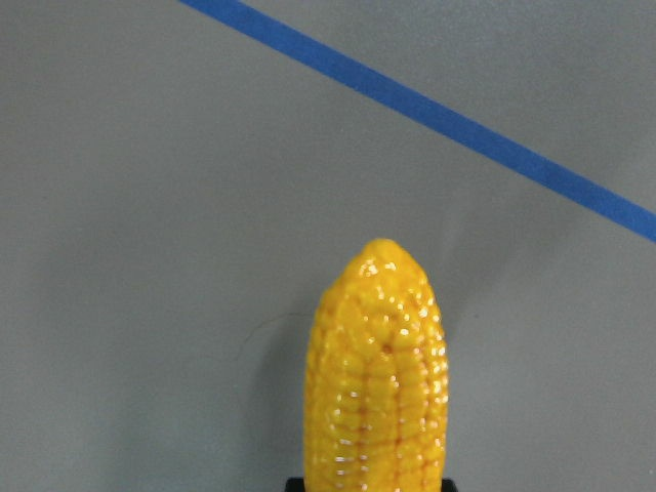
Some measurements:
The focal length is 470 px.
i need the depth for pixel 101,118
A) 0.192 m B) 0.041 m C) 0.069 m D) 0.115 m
A) 0.192 m
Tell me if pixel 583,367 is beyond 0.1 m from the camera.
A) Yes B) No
A) Yes
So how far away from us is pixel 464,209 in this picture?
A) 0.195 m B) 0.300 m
A) 0.195 m
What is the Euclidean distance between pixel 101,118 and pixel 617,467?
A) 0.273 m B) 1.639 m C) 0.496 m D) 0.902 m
A) 0.273 m
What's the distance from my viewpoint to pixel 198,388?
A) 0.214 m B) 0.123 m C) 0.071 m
A) 0.214 m
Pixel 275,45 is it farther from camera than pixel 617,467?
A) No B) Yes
A) No
